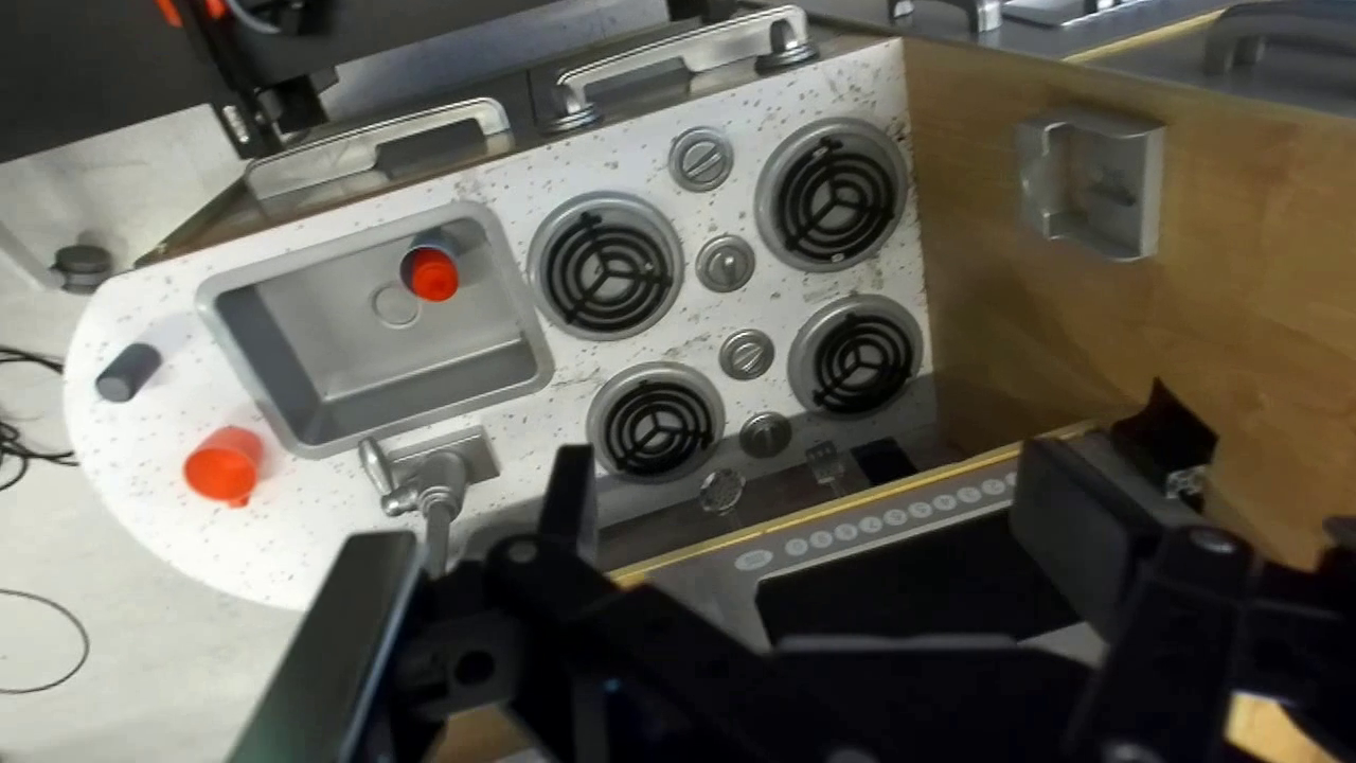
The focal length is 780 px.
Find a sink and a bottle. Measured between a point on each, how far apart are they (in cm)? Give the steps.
Sink: pixel (340, 339), depth ≈ 71.9 cm
Bottle: pixel (433, 274), depth ≈ 60.8 cm
Difference across the image ≈ 12.9 cm
Depth difference = 71.9 − 60.8 = 11.1 cm
Total distance = √(difference across the image² + depth difference²) = √(12.9² + 11.1²) = 17.0 cm
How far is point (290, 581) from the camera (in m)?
0.762
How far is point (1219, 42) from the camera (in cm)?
39.1
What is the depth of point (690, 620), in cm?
9.1
